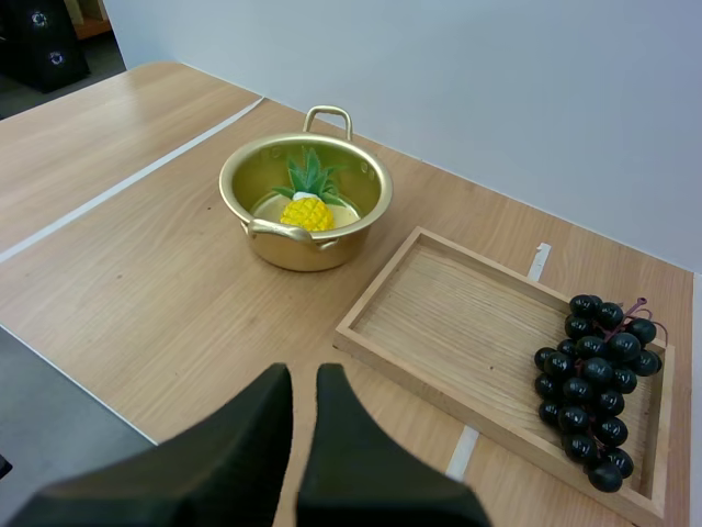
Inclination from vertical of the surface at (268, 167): 16 degrees
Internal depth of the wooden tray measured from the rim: 1.6 centimeters
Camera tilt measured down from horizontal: 48 degrees
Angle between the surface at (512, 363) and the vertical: 89 degrees
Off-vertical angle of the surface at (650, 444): 6 degrees
